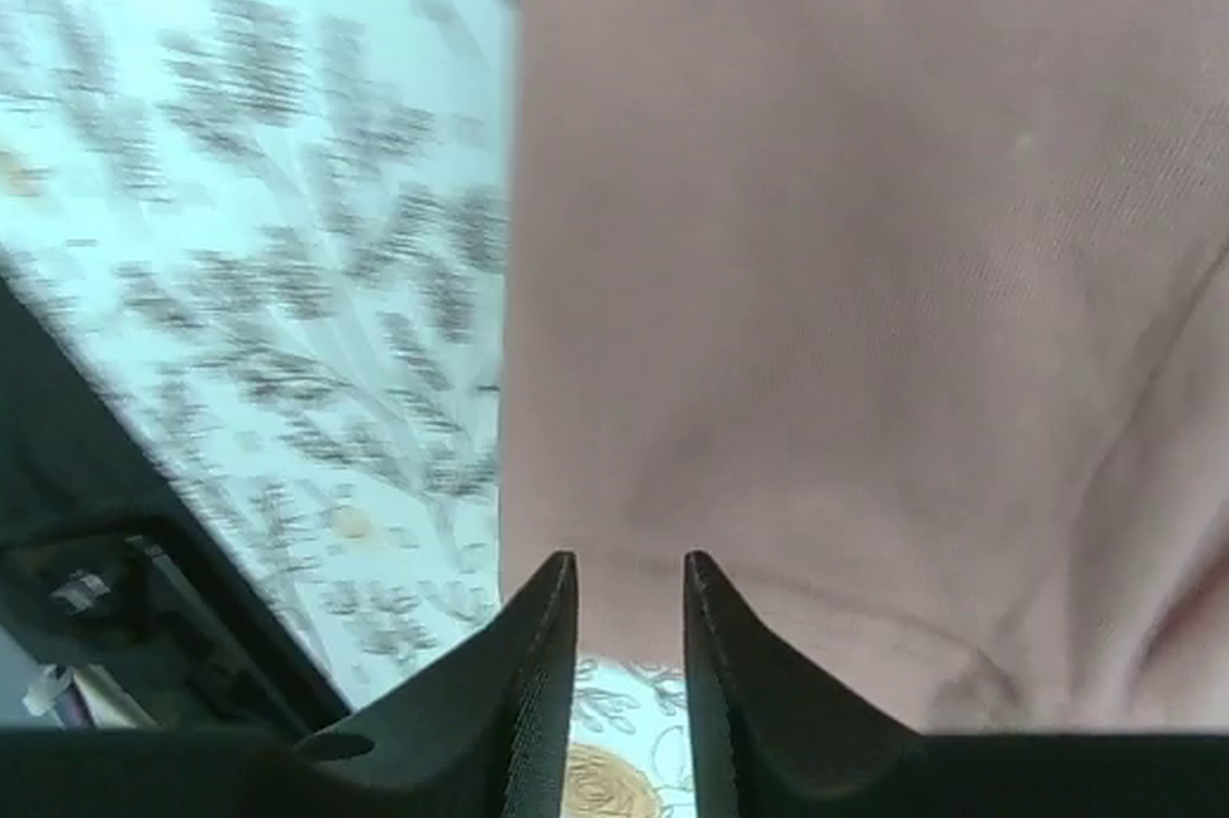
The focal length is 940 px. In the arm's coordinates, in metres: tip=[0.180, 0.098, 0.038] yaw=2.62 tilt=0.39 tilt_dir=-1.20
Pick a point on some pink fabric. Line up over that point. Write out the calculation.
Pink fabric: pixel (954, 257)
Where the gripper would land: (669, 484)
Offset right in the picture ≈ 0.040 m
Offset up in the picture ≈ 0.049 m
Picture right, in the arm's axes = (cos(yaw), sin(yaw)) = (cos(2.62), sin(2.62)) = (-0.867, 0.498)
Picture up, in the arm's axes = (-sin(yaw), cos(yaw)) = (-0.498, -0.867)
Move = offset right × picture right + offset up × picture up = 0.040 × (-0.867, 0.498) + 0.049 × (-0.498, -0.867) = (-0.059, -0.023) m
New position = tip + move = (0.180, 0.098) + (-0.059, -0.023) = (0.121, 0.075) m
Length of the move = √((-0.059)² + (-0.023)²) = 0.063 m
Lined up to begin with (within 0.02 m)? 0.063 ≥ 0.02, so no
